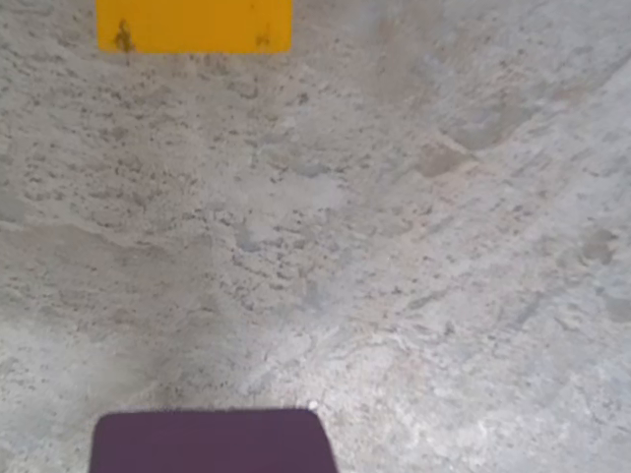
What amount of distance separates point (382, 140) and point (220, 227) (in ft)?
0.105

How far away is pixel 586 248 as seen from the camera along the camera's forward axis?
0.129m

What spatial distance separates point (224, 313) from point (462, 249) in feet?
0.147

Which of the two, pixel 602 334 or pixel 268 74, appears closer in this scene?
pixel 268 74

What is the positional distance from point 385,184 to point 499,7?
33 millimetres

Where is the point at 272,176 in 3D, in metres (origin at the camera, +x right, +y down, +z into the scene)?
(-0.009, -0.010, 0.116)

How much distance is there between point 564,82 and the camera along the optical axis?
0.119 m

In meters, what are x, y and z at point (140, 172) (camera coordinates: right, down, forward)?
(-0.032, -0.010, 0.113)

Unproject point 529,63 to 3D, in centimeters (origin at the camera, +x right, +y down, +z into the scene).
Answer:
(3.5, -2.7, 11.7)

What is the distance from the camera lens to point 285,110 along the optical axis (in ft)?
0.371

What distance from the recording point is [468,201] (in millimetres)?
123

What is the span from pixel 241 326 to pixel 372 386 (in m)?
0.028

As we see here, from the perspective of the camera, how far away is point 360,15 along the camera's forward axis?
0.110 meters

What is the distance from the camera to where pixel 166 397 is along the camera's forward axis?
0.416ft

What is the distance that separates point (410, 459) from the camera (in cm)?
13.8

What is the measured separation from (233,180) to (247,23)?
2.9cm

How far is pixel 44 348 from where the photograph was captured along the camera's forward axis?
12.1 cm

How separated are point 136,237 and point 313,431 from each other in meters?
0.051

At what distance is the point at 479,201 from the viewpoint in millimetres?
123

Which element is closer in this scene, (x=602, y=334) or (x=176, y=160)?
(x=176, y=160)
